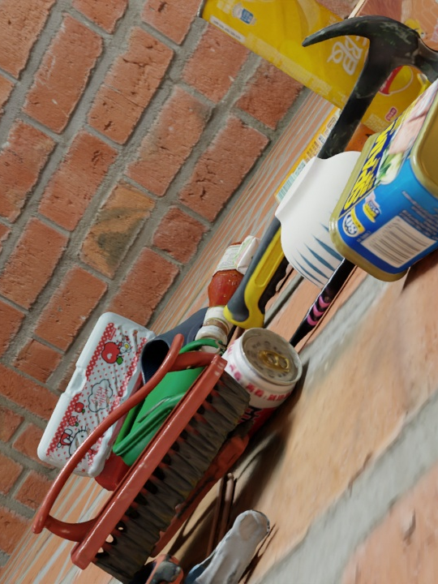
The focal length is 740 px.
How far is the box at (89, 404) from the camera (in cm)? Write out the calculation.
Edges: (126, 318), (62, 468)
True size ~ 20.7 cm
Size in the image = sqrt((126 - 62)**2 + (468 - 318)**2) = 163 px
Depth = focal length * true size / size in the image = 740 * 20.7 / 163 = 94.0 cm
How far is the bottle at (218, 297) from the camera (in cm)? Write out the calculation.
Edges: (232, 244), (210, 351)
True size ~ 13.3 cm
Size in the image = sqrt((232 - 210)**2 + (351 - 244)**2) = 109 px
Depth = focal length * true size / size in the image = 740 * 13.3 / 109 = 90.3 cm
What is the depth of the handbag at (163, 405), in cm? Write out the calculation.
Edges: (210, 338), (117, 455)
True size ~ 14.5 cm
Size in the image = sqrt((210 - 117)**2 + (455 - 338)**2) = 149 px
Depth = focal length * true size / size in the image = 740 * 14.5 / 149 = 72.0 cm
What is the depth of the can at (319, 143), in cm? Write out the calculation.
Edges: (340, 111), (277, 201)
True size ~ 11.9 cm
Size in the image = sqrt((340 - 277)**2 + (201 - 111)**2) = 110 px
Depth = focal length * true size / size in the image = 740 * 11.9 / 110 = 80.1 cm
